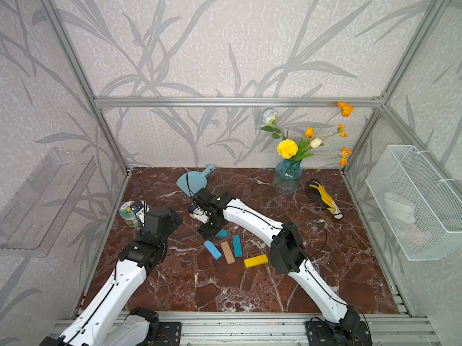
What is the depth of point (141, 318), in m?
0.64
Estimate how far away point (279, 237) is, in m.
0.61
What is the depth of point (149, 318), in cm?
64.9
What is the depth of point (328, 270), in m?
0.89
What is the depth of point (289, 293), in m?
0.84
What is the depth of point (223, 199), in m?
0.72
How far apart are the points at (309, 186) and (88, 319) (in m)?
1.00
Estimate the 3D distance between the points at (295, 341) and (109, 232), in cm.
82.7
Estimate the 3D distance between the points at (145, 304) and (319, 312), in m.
0.58
